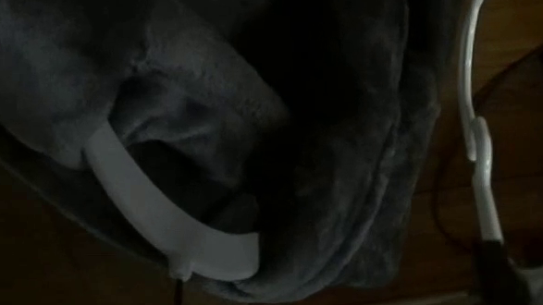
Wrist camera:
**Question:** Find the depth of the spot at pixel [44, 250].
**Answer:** roughly 77.9 centimetres

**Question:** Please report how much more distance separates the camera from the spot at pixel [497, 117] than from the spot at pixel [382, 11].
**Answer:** roughly 65.7 centimetres

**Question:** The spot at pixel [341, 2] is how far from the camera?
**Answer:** roughly 46.1 centimetres

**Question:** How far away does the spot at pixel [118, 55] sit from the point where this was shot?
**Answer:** roughly 26.2 centimetres

